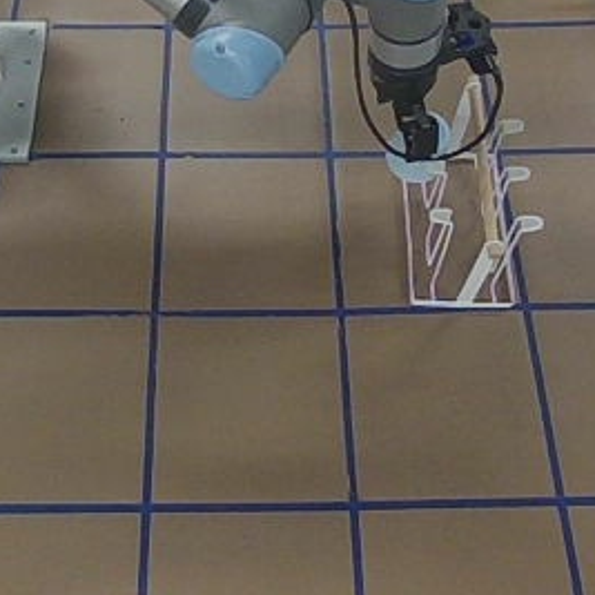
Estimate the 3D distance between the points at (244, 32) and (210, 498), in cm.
54.5
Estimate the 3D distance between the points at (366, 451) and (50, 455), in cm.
37.5
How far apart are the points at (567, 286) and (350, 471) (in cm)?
37.7
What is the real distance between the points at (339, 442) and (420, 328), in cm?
17.9
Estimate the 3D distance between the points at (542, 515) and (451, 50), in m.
0.534
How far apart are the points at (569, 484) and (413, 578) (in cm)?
21.4
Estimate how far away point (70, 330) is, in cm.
104.9
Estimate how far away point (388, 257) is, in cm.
109.5
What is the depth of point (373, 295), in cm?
106.6
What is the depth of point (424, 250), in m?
1.090
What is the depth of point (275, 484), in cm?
95.3
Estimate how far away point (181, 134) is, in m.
1.192
